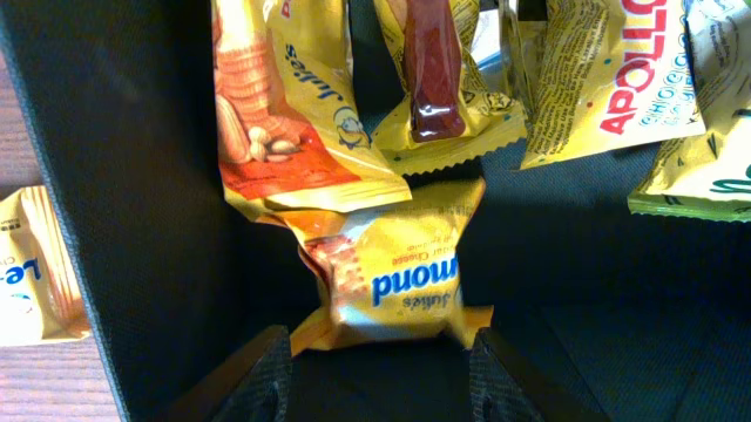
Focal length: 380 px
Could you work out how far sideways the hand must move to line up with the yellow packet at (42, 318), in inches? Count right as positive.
-5.0
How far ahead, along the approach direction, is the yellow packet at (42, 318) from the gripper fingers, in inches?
1.6
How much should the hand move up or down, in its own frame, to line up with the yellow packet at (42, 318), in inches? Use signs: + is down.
1.1
